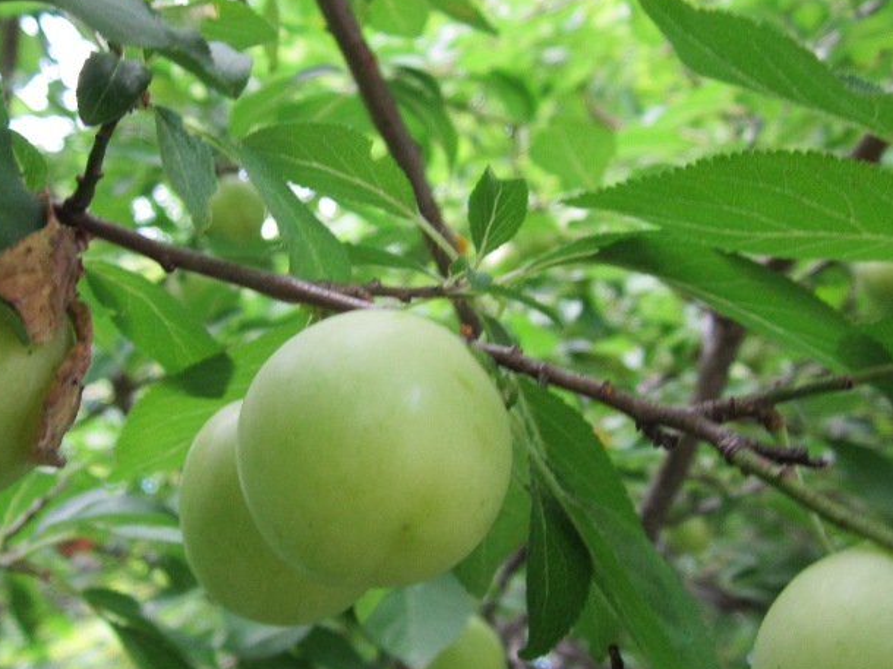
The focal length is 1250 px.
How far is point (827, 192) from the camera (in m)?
0.183
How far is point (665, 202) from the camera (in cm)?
19.0
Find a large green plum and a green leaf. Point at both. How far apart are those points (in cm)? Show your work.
Large green plum: at (372, 451), depth ≈ 16.5 cm
Green leaf: at (636, 580), depth ≈ 18.2 cm
Offset in the image plane ≈ 4.3 cm
Depth offset = 18.2 − 16.5 = 1.7 cm
Distance = √(offset in the image plane² + depth offset²) = √(4.3² + 1.7²) = 4.6 cm
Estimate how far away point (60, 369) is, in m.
0.194
